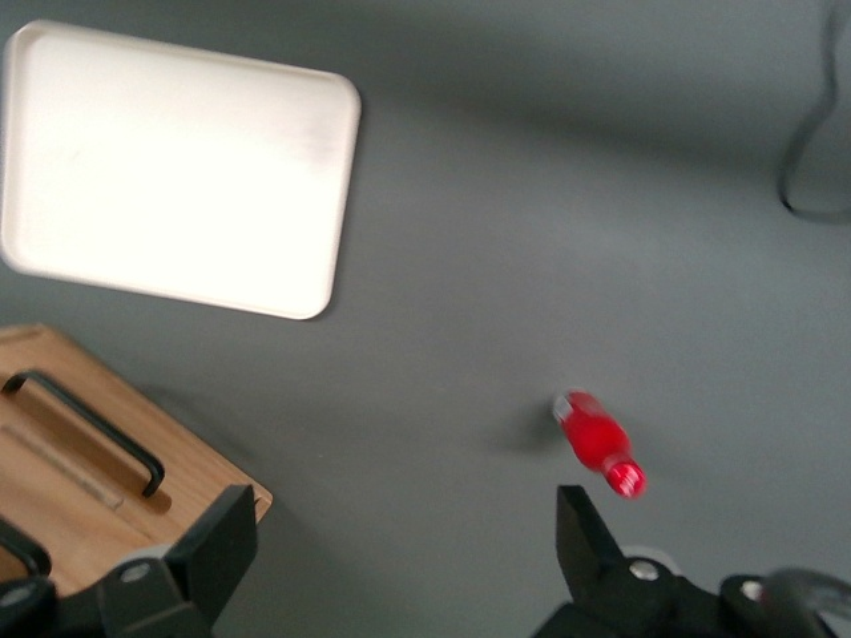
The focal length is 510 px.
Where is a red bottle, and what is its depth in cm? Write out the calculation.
Position in the image: (597, 443)
Edge pixels: (578, 459), (624, 431)
Size in the image = sqrt((624 - 578)^2 + (459 - 431)^2) = 54 px
Physical size: about 5.0 cm
Distance = focal length * physical size / size in the image = 510 * 5.0 / 54 = 47.2 cm
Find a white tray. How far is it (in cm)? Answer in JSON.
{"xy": [173, 173], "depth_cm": 56.8}
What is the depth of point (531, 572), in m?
0.627
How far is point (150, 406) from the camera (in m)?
0.597
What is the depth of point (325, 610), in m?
0.641
